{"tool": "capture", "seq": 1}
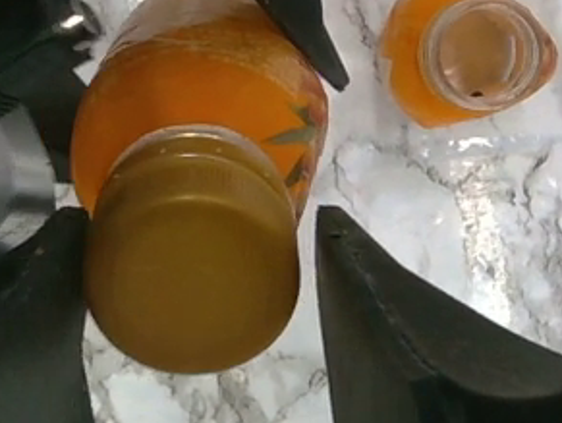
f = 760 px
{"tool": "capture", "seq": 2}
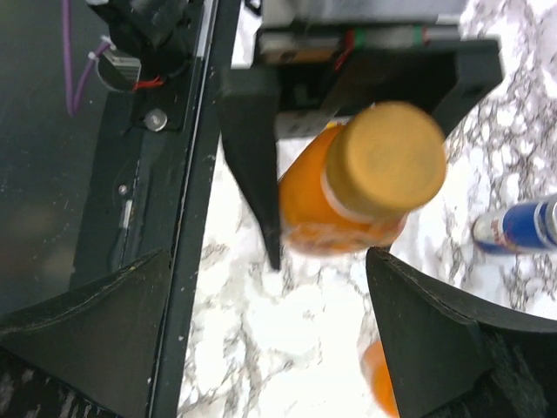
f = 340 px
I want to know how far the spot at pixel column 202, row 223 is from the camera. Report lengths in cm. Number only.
43.3
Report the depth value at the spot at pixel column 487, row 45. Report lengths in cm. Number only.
12.7
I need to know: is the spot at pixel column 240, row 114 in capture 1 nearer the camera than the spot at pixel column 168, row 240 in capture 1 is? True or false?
False
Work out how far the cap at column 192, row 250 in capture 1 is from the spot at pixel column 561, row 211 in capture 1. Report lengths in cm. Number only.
28.1
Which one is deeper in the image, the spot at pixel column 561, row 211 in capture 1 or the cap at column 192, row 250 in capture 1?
spot at pixel column 561, row 211 in capture 1
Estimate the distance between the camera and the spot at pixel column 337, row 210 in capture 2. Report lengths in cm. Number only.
13.5
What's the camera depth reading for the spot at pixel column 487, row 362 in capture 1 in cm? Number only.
7.6
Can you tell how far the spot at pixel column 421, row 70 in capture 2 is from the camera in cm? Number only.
13.6
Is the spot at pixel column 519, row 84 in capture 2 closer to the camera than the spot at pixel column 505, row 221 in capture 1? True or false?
False
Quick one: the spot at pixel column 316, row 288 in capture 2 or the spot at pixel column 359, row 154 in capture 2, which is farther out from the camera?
spot at pixel column 316, row 288 in capture 2
